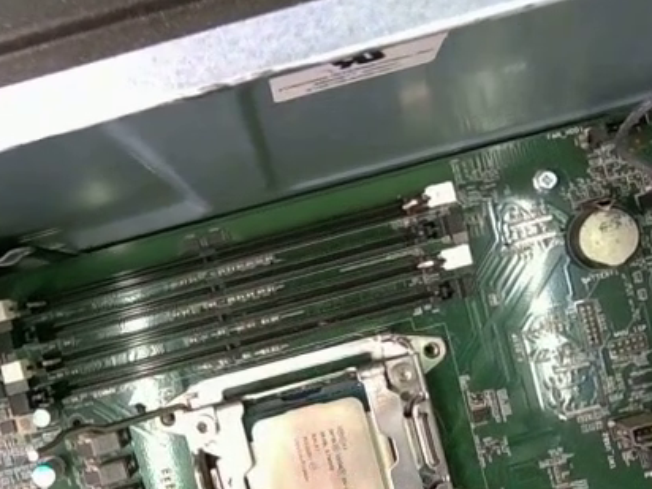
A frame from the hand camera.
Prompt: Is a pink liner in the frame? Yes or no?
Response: no

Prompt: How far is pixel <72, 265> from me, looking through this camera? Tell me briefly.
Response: 213 mm from the camera.

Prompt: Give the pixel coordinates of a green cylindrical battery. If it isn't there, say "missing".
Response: missing

